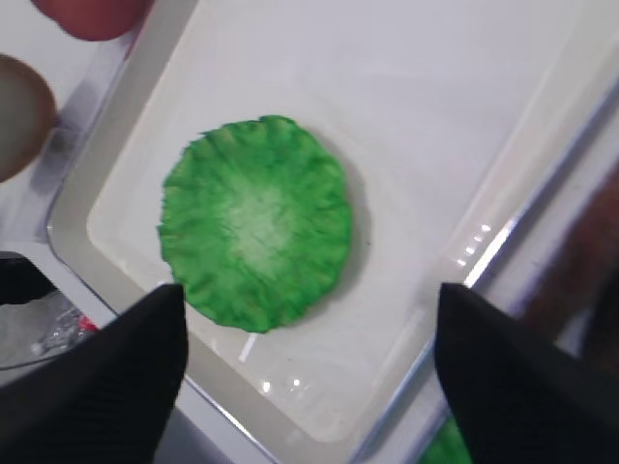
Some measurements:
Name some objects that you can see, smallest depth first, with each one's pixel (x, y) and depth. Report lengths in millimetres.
1. white plastic tray: [418, 101]; 252 mm
2. green lettuce leaf: [255, 227]; 257 mm
3. brown round object: [27, 103]; 324 mm

